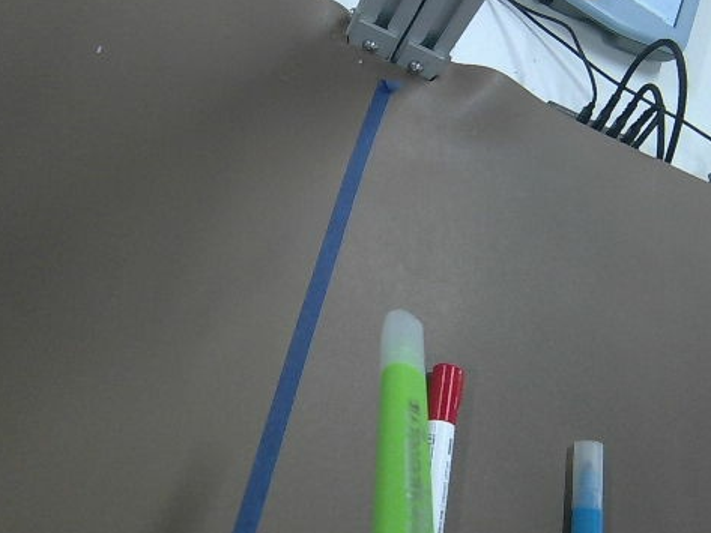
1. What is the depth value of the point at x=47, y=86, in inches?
14.7 in
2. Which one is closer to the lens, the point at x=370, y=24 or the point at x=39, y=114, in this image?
The point at x=39, y=114
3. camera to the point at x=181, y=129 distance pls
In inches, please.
15.3 in
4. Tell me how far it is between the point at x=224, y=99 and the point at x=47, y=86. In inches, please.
3.8 in
